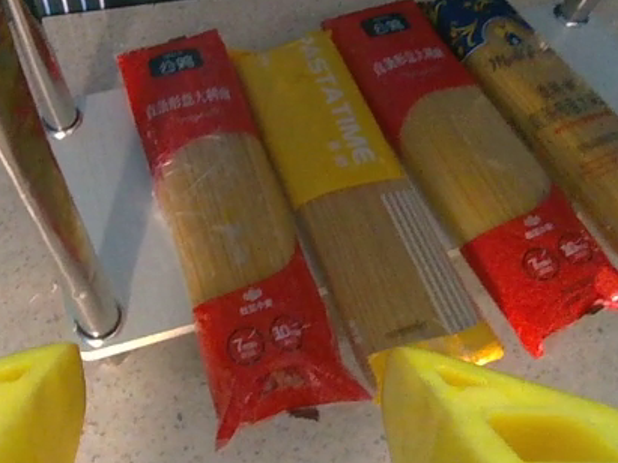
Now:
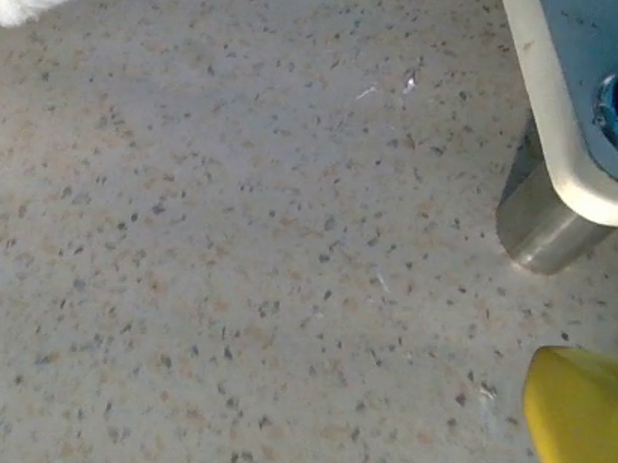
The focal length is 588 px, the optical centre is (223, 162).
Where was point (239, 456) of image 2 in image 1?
out of view
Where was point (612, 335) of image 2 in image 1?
[143, 384]
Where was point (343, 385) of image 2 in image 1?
hidden
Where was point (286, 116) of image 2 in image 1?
out of view
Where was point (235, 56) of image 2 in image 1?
out of view
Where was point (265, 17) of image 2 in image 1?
out of view
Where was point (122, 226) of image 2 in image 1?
out of view
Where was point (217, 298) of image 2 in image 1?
out of view
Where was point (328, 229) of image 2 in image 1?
hidden
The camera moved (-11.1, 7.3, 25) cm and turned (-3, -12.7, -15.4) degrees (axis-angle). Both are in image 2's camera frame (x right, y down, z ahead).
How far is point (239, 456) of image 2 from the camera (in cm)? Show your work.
Same point in image 1: out of view, so can't triangulate
Estimated depth ≈ 14.9 cm
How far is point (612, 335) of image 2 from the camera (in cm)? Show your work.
Same point in image 1: (143, 384)
Lens distortion: small
Without the rotation = (143, 384) rotated by (3, 12.7, 15.4) degrees = (222, 336)
Shift in x = 222 − 612 = -390 px
Pixels from centre = 222 − 223 = -1 px
Depth = (focal length × move right − pixels from centre × move ahead) ÷ shift = (588 × (-11.1) − (-1) × 25) ÷ (-390) = (-6526.8 − (-25)) ÷ (-390) = -6501.8 ÷ (-390) = 16.7 cm
